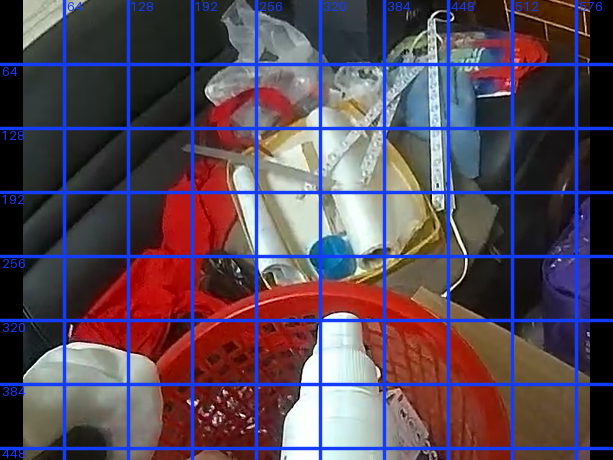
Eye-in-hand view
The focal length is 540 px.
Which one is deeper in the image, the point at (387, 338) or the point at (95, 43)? The point at (95, 43)
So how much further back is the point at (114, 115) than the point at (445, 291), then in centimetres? 27.8cm
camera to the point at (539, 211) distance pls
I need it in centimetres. 84.6cm
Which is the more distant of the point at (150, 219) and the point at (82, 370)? The point at (150, 219)
